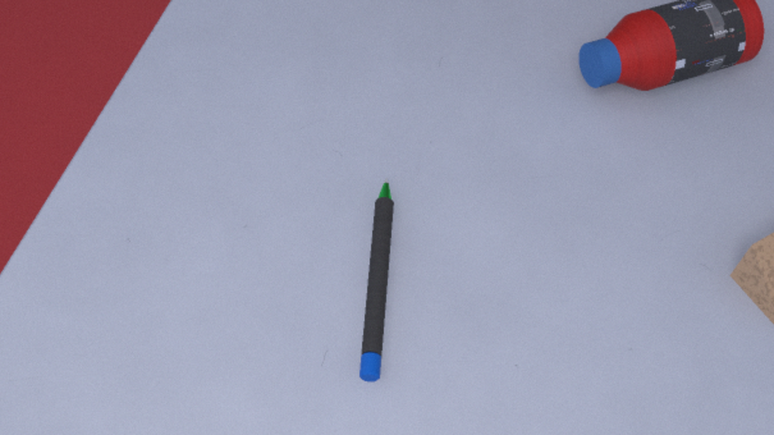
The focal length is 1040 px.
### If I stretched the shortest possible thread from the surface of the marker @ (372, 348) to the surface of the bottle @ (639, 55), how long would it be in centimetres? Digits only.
15.6

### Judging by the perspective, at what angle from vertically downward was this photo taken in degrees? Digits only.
34

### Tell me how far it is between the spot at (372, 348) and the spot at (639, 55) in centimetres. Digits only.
26.4

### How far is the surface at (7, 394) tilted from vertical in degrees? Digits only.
90

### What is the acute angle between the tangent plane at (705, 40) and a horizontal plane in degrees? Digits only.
45

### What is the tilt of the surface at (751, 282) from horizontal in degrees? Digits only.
90

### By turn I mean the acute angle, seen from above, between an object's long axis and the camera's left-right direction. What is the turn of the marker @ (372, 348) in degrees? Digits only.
86

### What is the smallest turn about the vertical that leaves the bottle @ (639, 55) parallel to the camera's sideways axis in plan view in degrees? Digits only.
23

